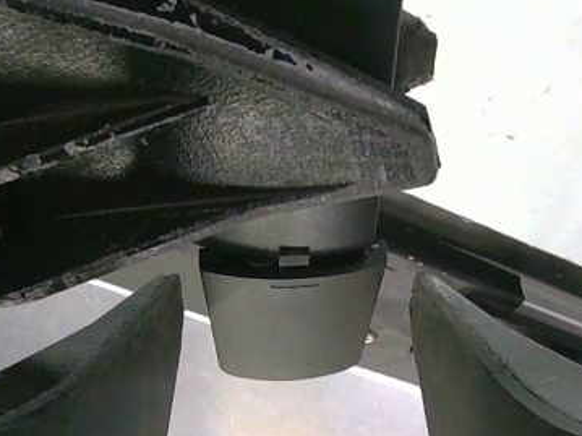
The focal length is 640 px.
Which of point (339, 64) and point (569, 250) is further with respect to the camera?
point (569, 250)

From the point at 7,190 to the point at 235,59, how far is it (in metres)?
0.048

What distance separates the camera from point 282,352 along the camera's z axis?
0.156 metres

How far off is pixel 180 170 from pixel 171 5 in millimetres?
30

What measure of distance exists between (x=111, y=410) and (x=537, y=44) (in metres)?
0.234

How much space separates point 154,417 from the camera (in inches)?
4.66

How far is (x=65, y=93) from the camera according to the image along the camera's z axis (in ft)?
0.285

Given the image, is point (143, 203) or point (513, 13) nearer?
point (143, 203)

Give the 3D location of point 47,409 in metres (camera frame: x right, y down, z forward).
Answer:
(-0.027, 0.022, 0.072)

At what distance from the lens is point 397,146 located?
0.317 ft

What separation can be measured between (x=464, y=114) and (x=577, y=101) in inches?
1.94

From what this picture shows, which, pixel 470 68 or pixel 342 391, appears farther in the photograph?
pixel 342 391

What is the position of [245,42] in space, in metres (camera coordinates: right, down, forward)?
(-0.006, -0.023, 0.081)

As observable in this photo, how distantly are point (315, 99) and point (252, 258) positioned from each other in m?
0.054

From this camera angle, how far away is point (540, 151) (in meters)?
0.301

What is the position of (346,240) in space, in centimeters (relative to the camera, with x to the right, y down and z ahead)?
(1.1, 0.5, 13.1)

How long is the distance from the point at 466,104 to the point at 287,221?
18.8 centimetres

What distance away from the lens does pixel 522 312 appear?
1.272 ft

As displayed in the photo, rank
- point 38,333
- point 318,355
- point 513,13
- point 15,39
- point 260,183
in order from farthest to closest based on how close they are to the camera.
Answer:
point 38,333, point 513,13, point 318,355, point 260,183, point 15,39

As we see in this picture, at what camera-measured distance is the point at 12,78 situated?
3.31 inches

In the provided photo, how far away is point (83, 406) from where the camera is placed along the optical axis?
0.081 m

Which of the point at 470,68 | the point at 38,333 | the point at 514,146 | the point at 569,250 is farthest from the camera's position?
the point at 38,333

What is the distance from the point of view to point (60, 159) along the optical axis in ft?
0.283
